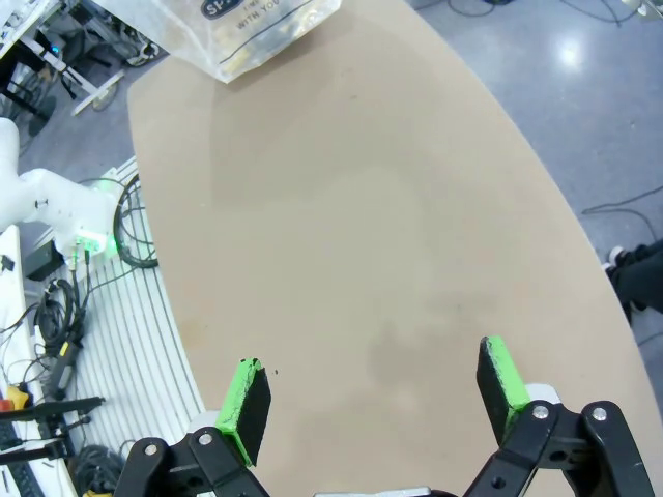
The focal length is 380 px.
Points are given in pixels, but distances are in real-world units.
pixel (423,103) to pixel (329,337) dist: 0.370 metres
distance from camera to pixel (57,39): 2.145 metres
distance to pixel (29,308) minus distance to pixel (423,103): 0.288 metres
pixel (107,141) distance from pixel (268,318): 2.191 metres
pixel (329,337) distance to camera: 0.486 metres
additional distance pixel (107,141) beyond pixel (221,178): 1.444 metres
